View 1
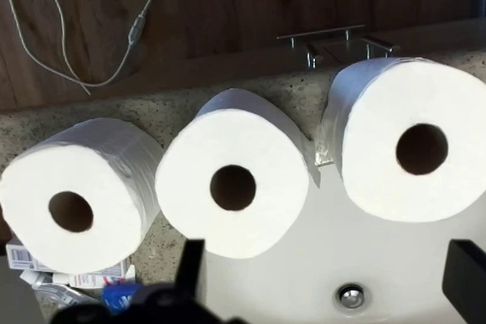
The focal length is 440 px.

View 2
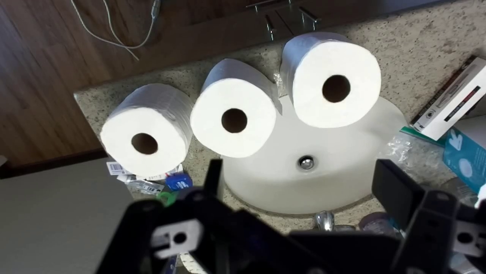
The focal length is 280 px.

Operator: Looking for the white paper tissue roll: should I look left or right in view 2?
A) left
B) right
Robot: A) left
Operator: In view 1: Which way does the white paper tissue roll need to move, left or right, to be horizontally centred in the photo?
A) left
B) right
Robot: B) right
